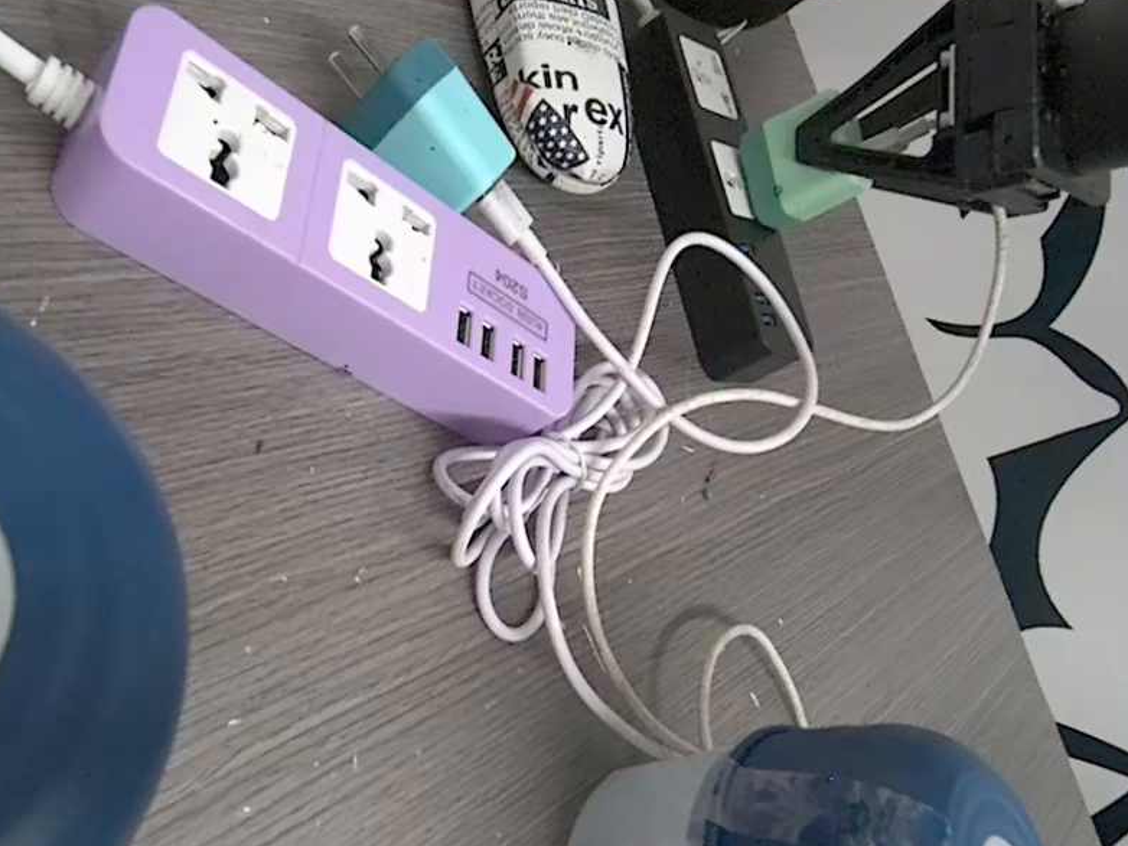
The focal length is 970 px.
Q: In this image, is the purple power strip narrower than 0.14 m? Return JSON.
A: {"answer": true}
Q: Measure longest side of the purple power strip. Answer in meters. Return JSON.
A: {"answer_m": 0.157}
